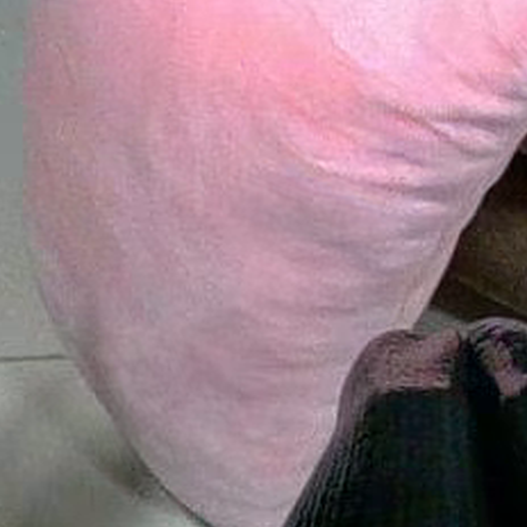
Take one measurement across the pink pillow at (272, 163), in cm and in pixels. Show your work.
Physical span ≈ 19.8 cm
Endpoints: (35, 5), (440, 274)
Span in pixels = √((440 - 35)² + (274 - 5)²) = 486 px
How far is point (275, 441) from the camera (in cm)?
40.5
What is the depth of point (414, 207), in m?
0.29
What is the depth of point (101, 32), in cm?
33.0
